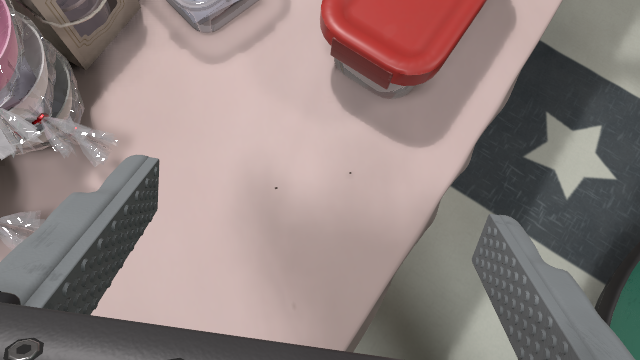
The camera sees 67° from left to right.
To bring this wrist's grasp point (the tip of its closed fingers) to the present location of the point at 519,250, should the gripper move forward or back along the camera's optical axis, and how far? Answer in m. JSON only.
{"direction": "back", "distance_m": 0.020}

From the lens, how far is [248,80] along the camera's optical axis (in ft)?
1.288

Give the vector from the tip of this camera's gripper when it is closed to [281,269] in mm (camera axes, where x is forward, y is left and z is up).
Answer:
(182, 29, -54)

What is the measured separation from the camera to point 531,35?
421mm

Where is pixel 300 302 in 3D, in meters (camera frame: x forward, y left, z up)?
(0.342, 0.014, -0.087)

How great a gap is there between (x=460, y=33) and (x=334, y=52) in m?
0.089

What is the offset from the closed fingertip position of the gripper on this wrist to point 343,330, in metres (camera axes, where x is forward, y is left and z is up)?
(0.173, -0.015, -0.095)

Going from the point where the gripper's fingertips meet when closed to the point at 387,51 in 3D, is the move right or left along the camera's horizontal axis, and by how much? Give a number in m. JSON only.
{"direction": "right", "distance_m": 0.045}

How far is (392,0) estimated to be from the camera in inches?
13.65

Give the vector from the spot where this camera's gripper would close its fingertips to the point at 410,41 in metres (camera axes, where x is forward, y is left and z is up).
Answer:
(0.172, -0.062, 0.108)

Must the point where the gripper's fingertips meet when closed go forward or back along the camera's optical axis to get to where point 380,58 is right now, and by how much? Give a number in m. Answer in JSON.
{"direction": "forward", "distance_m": 0.162}

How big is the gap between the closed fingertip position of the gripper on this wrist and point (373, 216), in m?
0.204

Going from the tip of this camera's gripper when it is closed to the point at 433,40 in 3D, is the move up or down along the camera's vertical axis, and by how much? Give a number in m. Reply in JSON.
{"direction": "up", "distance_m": 0.108}

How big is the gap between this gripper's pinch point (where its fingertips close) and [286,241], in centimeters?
19.5

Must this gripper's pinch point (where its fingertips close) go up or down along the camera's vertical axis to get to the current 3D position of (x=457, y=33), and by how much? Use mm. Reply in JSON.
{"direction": "up", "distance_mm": 113}

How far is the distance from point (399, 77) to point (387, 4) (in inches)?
2.27

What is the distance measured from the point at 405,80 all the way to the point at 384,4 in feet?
0.196

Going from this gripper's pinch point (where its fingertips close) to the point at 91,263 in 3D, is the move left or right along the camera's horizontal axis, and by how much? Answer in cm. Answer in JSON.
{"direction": "left", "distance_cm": 5.4}

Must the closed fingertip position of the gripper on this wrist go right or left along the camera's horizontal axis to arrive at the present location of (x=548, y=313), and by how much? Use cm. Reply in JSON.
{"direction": "right", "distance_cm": 5.6}

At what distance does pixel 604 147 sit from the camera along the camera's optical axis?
74.0 centimetres
